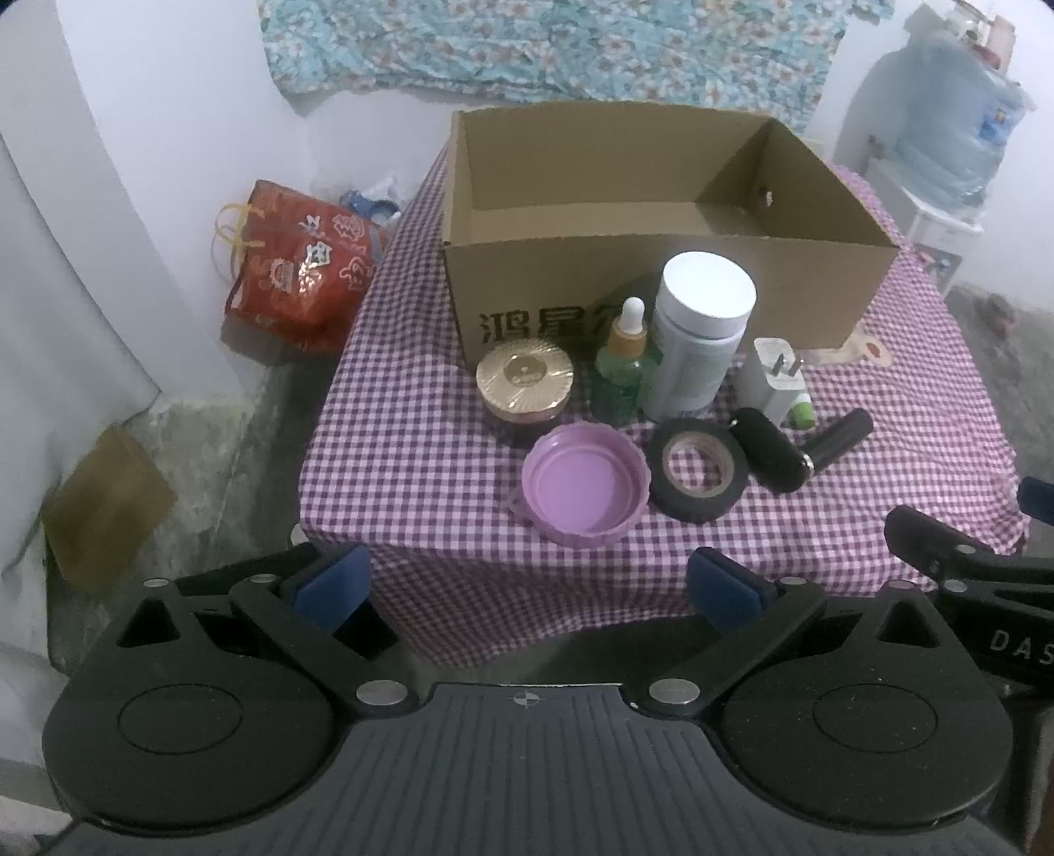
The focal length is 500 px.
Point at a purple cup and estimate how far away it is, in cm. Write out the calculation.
Location: (583, 479)
Opposite edges: (528, 454), (640, 516)
Size in the image = sqrt((640 - 528)^2 + (516 - 454)^2) = 128 px
Real size: about 7.0 cm
Distance = focal length * real size / size in the image = 500 * 7.0 / 128 = 27.3 cm
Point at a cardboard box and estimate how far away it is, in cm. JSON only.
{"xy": [572, 203], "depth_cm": 43.3}
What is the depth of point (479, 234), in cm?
41.0
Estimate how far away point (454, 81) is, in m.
0.832
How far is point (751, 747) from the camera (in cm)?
4.6
